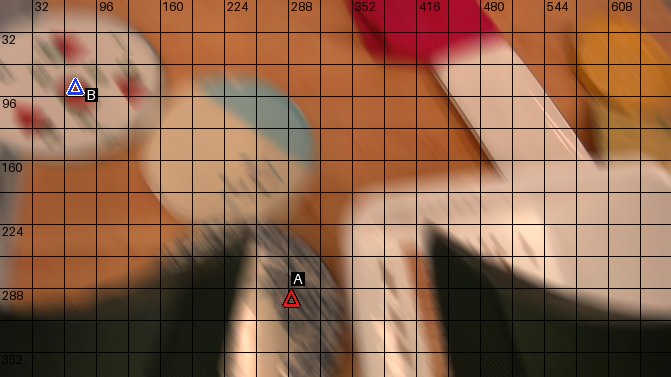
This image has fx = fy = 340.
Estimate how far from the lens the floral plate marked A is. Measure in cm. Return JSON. {"result_cm": 38.6}
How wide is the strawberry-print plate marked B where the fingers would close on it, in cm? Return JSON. {"result_cm": 3.8}
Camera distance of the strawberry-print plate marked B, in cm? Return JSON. {"result_cm": 42.2}
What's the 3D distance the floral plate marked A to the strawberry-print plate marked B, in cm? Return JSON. {"result_cm": 37.7}
